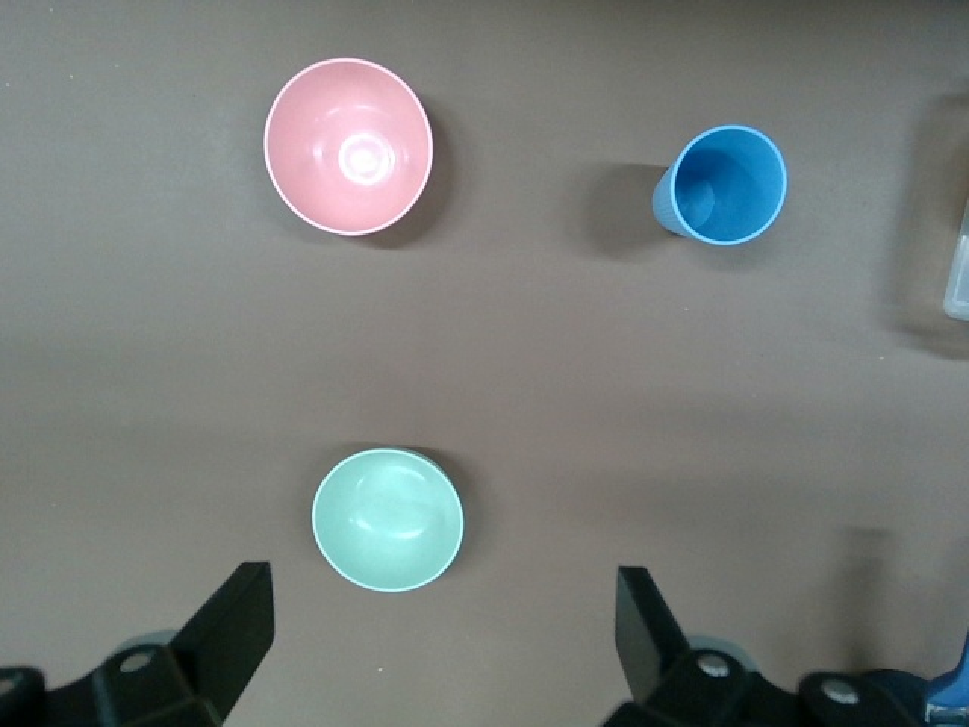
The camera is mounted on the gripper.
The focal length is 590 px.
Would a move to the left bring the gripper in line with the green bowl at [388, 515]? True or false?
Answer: True
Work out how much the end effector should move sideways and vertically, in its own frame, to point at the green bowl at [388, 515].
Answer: Left by 8.3 centimetres / down by 13.2 centimetres
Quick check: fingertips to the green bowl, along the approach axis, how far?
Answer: ~39.4 centimetres
